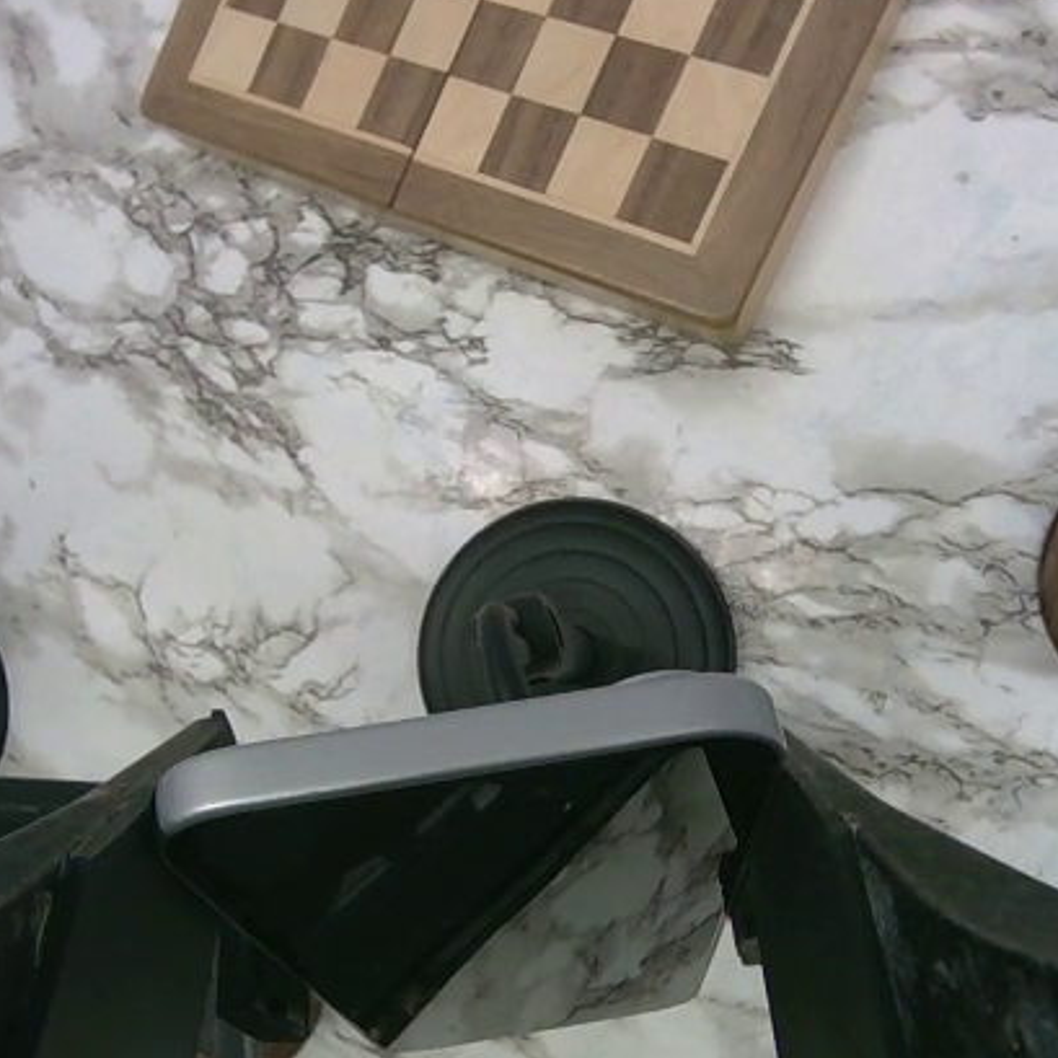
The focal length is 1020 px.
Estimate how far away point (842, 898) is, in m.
0.096
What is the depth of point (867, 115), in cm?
35.4
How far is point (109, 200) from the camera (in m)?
0.475
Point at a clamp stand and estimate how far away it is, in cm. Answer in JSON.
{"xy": [580, 593], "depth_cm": 35.9}
